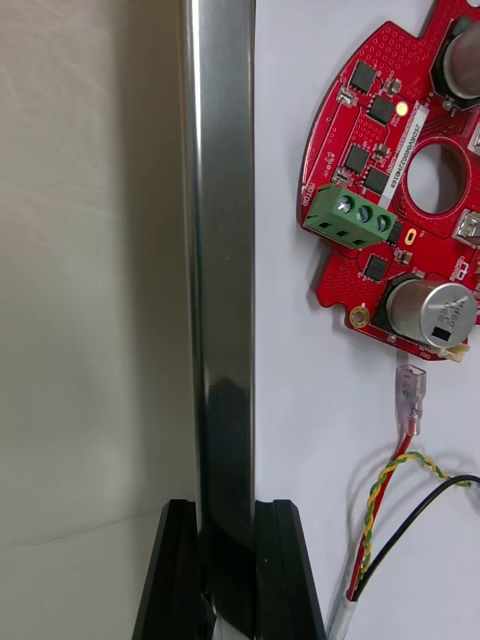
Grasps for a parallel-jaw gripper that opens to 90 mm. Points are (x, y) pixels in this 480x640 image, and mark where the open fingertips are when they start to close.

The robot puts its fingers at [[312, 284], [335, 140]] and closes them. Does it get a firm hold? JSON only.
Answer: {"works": true}

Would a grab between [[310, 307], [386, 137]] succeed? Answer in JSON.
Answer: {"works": true}

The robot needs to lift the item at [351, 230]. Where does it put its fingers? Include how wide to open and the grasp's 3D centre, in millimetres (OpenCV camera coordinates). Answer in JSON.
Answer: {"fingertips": [[316, 274], [369, 164]], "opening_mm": 36, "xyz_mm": [33, -30, 117]}

